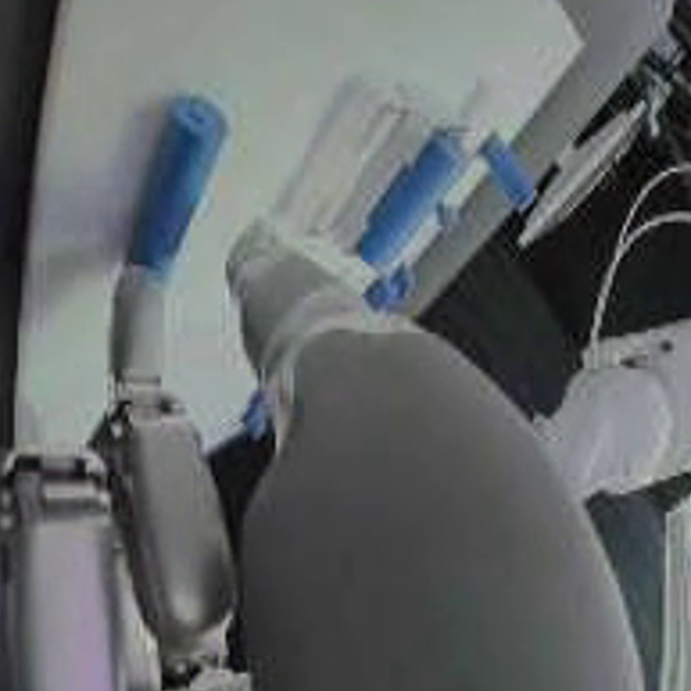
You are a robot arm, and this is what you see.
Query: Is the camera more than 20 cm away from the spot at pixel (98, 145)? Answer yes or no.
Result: No
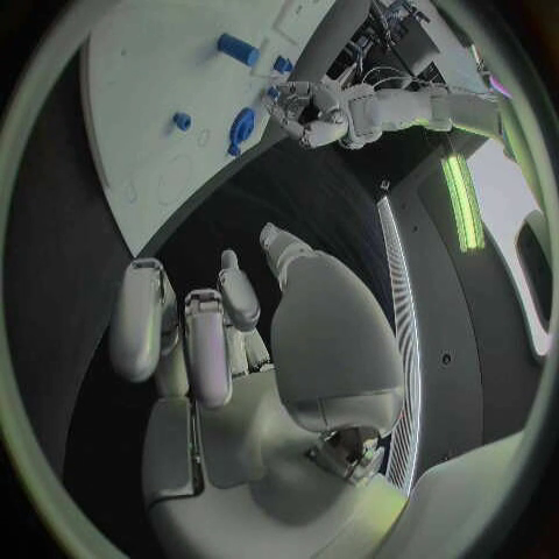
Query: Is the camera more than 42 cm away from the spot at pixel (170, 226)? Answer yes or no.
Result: No
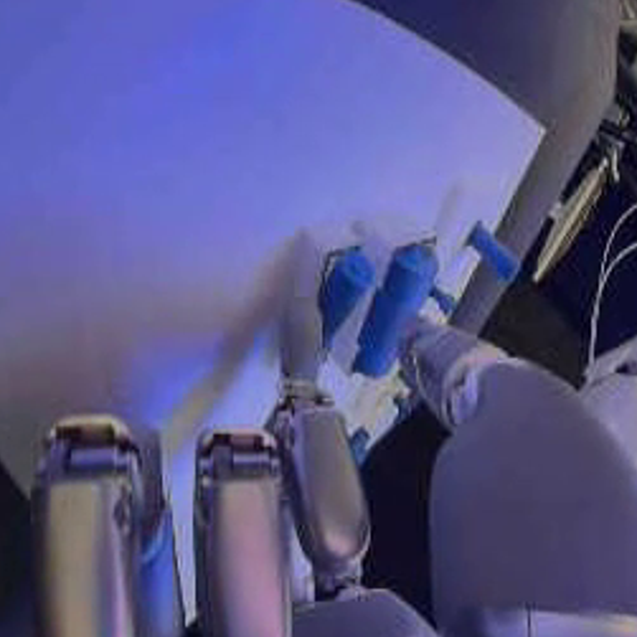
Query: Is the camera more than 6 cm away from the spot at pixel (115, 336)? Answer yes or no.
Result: Yes
